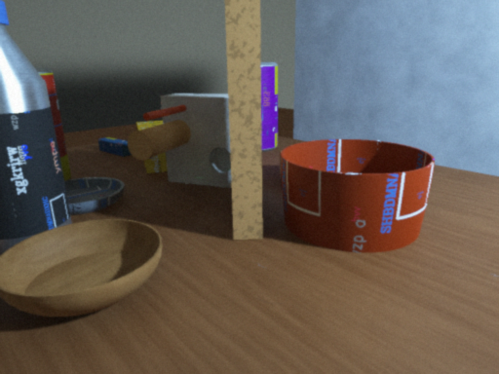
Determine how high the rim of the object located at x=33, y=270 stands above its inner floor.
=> approximately 0.02 m
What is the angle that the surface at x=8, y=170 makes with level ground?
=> approximately 90°
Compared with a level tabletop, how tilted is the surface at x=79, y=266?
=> approximately 0°
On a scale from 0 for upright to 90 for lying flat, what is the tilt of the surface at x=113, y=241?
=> approximately 39°
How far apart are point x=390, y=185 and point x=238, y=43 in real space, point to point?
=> approximately 0.13 m
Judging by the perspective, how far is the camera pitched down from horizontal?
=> approximately 19°
